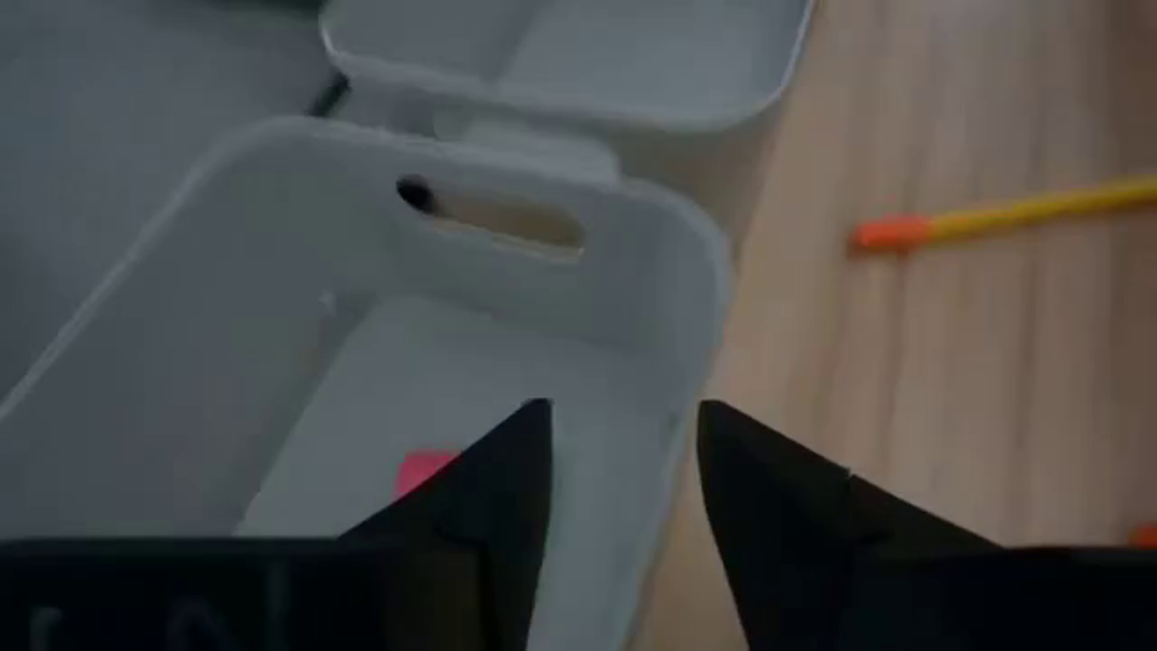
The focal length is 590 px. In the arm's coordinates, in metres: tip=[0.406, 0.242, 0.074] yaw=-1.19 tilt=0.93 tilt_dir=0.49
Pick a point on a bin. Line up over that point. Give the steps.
Bin: at (452, 344)
Spot straight below the gripper: (656, 533)
Gap right in the image: about -0.067 m
Gap up in the image: about 0.066 m
Image right, in the arm's axes = (cos(yaw), sin(yaw)) = (cos(-1.19), sin(-1.19)) = (0.372, -0.928)
Image up, in the arm's axes = (-sin(yaw), cos(yaw)) = (0.928, 0.372)
Move = gap right * image right + gap up * image up = -0.067 * (0.372, -0.928) + 0.066 * (0.928, 0.372) = (0.036, 0.087) m
New position = tip + move = (0.406, 0.242) + (0.036, 0.087) = (0.442, 0.329) m
Length of the move = sqrt(0.036^2 + 0.087^2) = 0.094 m
Lined up before the move (within 0.02 m)? 0.094 >= 0.02, so no
